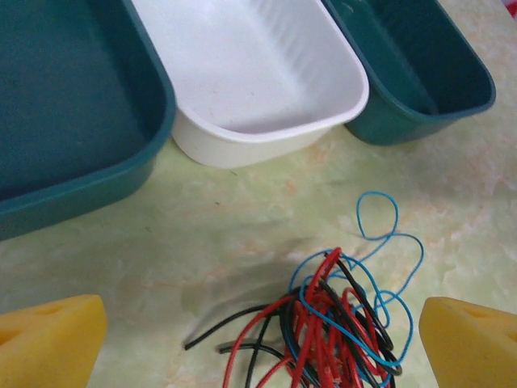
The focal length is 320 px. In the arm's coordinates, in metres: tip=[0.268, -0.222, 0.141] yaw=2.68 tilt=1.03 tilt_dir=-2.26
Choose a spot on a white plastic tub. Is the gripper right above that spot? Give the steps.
White plastic tub: pixel (266, 73)
Going straight down, the gripper lands at: (194, 325)
Error right in the picture ≈ 0.044 m
Error up in the picture ≈ 0.228 m
Picture right, in the arm's axes = (cos(yaw), sin(yaw)) = (cos(2.68), sin(2.68)) = (-0.895, 0.445)
Picture up, in the arm's axes = (-sin(yaw), cos(yaw)) = (-0.445, -0.895)
Move = error right × picture right + error up × picture up = 0.044 × (-0.895, 0.445) + 0.228 × (-0.445, -0.895) = (-0.141, -0.184) m
Target = tip + move = (0.268, -0.222) + (-0.141, -0.184) = (0.127, -0.406) m
Distance to move = √((-0.141)² + (-0.184)²) = 0.232 m
Lined up (within 0.02 m)? 0.232 ≥ 0.02, so no
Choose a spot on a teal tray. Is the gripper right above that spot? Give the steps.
Teal tray: pixel (89, 103)
Going straight down, the gripper lands at: (194, 325)
Error right in the picture ≈ -0.095 m
Error up in the picture ≈ 0.147 m
Picture right, in the arm's axes = (cos(yaw), sin(yaw)) = (cos(2.68), sin(2.68)) = (-0.895, 0.445)
Picture up, in the arm's axes = (-sin(yaw), cos(yaw)) = (-0.445, -0.895)
Move = error right × picture right + error up × picture up = -0.095 × (-0.895, 0.445) + 0.147 × (-0.445, -0.895) = (0.020, -0.174) m
Target = tip + move = (0.268, -0.222) + (0.020, -0.174) = (0.288, -0.396) m
Distance to move = √(0.020² + (-0.174)²) = 0.175 m
Lined up (within 0.02 m)? 0.175 ≥ 0.02, so no
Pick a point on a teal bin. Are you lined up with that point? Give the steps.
Teal bin: pixel (430, 81)
Going straight down, the gripper lands at: (194, 325)
Error right in the picture ≈ 0.242 m
Error up in the picture ≈ 0.271 m
Picture right, in the arm's axes = (cos(yaw), sin(yaw)) = (cos(2.68), sin(2.68)) = (-0.895, 0.445)
Picture up, in the arm's axes = (-sin(yaw), cos(yaw)) = (-0.445, -0.895)
Move = error right × picture right + error up × picture up = 0.242 × (-0.895, 0.445) + 0.271 × (-0.445, -0.895) = (-0.337, -0.135) m
Target = tip + move = (0.268, -0.222) + (-0.337, -0.135) = (-0.069, -0.357) m
Distance to move = √((-0.337)² + (-0.135)²) = 0.363 m
Lined up (within 0.02 m)? 0.363 ≥ 0.02, so no
